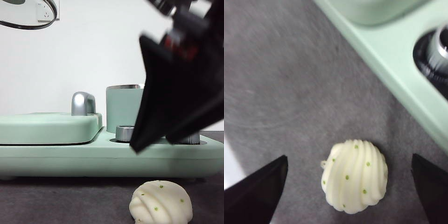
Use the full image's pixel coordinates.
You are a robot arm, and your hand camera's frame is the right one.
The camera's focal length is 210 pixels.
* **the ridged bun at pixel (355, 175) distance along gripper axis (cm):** 2.8
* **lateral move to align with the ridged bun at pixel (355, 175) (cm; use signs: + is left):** -0.4
